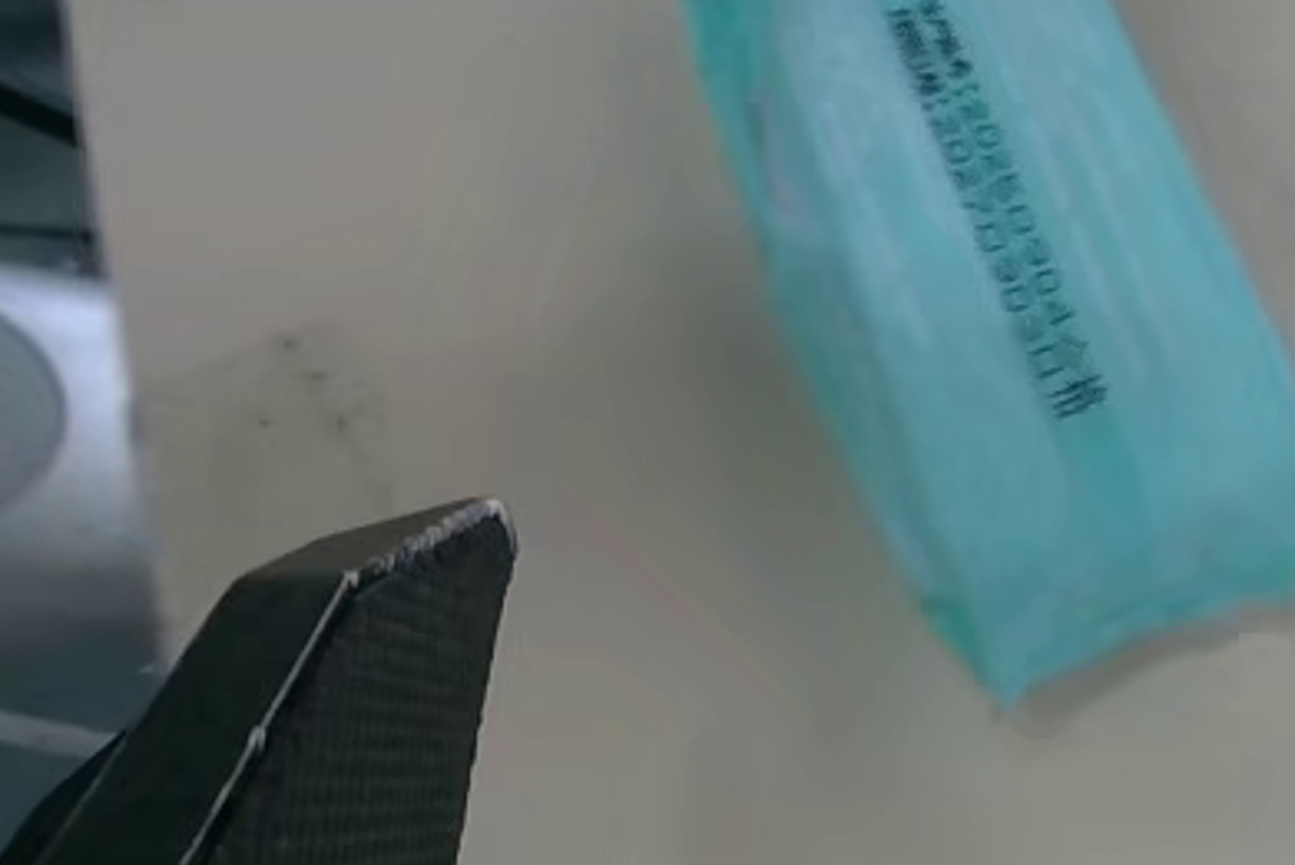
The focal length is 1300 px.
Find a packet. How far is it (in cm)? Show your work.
Pixel: (1028, 276)
Edge pixels: (792, 346), (1197, 173)
Span in the image = sqrt((1197 - 792)**2 + (346 - 173)**2) = 440 px
Real span ~ 4.7 cm
Distance = focal length * real span / span in the image = 1300 * 4.7 / 440 = 13.9 cm
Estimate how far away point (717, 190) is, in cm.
15.8
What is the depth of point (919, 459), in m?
0.126
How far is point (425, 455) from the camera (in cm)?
14.8
